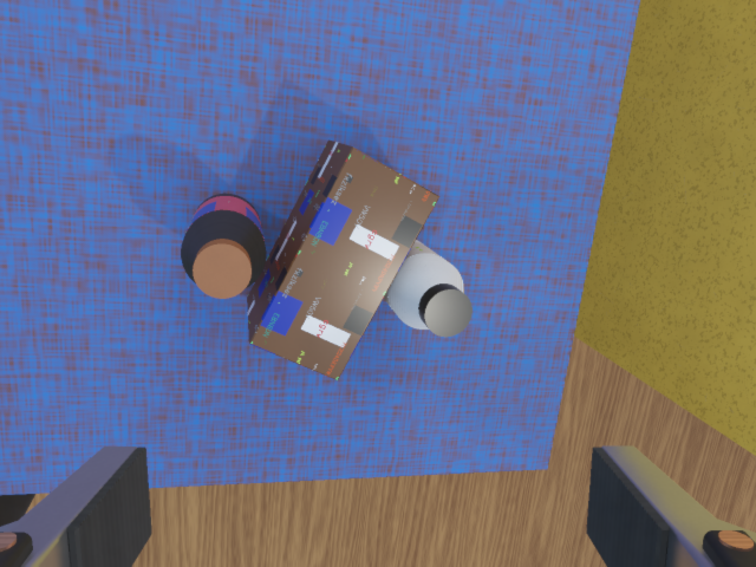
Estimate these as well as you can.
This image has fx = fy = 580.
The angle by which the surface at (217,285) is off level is 0 deg.
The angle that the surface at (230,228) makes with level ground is 66 deg.
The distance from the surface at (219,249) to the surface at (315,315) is 8 cm.
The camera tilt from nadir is 21 deg.
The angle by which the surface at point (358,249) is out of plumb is 90 deg.
